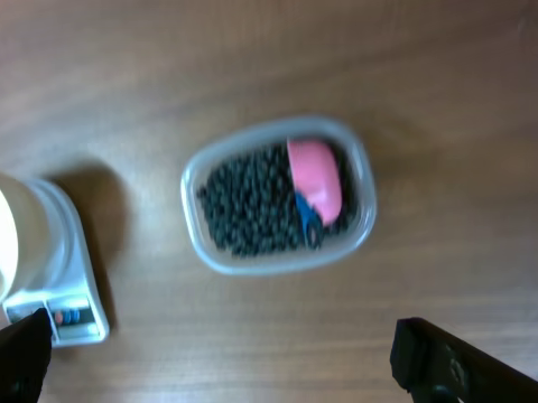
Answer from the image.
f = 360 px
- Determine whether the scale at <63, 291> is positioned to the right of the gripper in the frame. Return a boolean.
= False
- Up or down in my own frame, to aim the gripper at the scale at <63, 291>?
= down
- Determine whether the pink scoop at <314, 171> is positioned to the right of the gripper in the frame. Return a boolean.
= True
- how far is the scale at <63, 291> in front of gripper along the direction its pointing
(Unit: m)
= 0.287
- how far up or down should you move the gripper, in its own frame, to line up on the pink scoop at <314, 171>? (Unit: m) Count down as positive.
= 0.024
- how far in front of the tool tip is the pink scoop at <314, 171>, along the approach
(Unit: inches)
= 7.5
